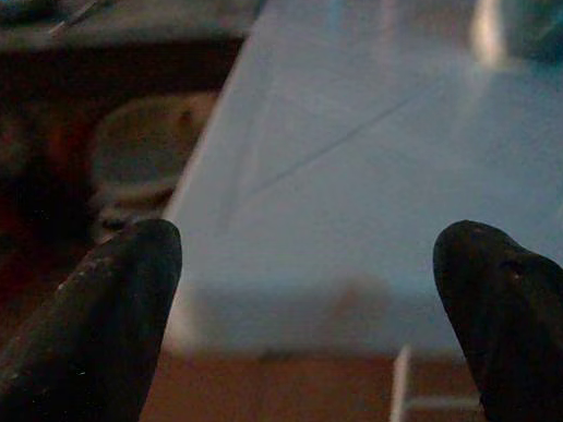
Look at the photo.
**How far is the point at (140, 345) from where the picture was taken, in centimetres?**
about 7.5 centimetres

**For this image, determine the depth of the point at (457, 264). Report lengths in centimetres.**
about 9.0 centimetres

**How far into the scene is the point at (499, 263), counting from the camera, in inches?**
about 3.0 inches

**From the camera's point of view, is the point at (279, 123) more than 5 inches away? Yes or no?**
yes

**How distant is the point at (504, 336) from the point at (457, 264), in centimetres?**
about 2.0 centimetres

